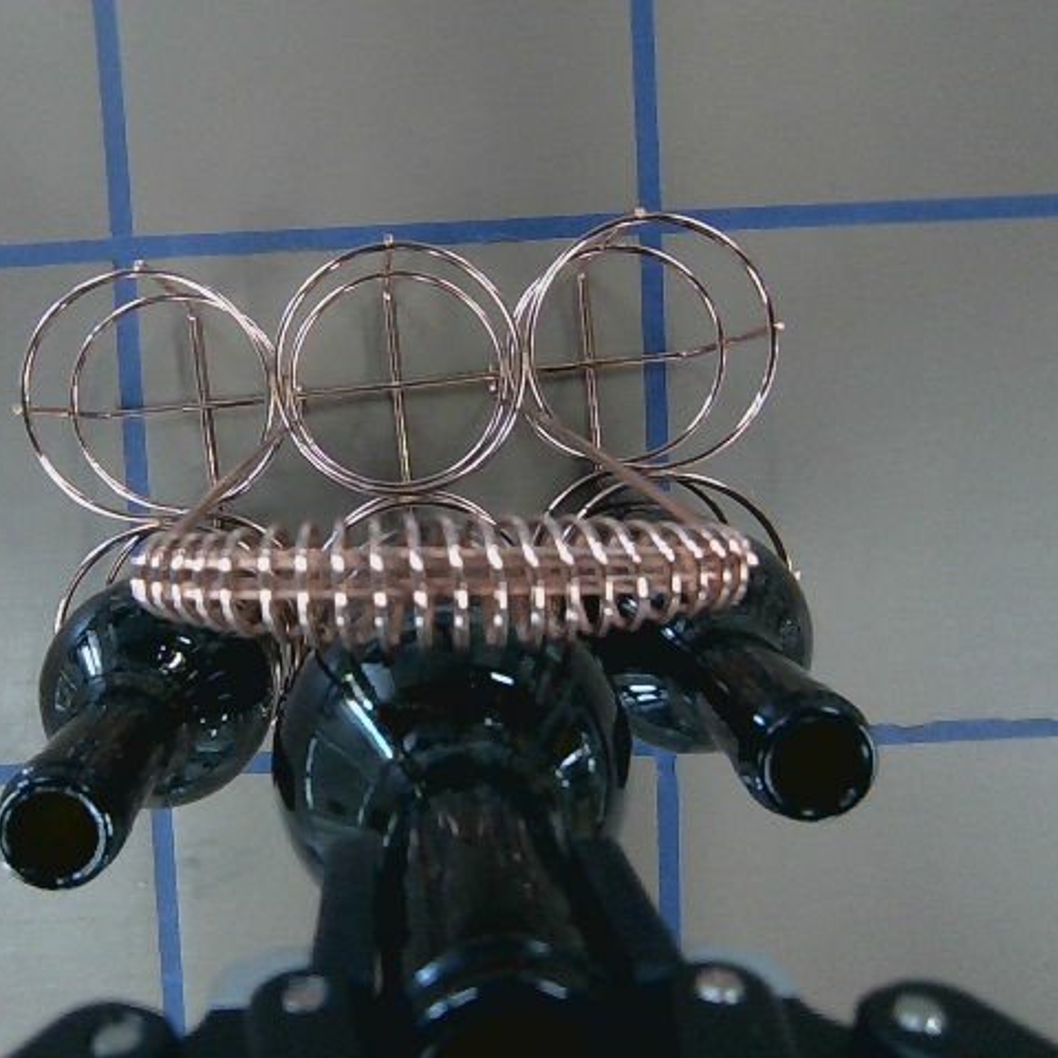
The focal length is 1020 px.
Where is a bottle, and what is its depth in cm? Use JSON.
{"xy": [157, 706], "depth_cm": 26.3}
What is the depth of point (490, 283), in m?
0.444
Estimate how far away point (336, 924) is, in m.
0.131
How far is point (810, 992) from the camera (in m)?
0.488
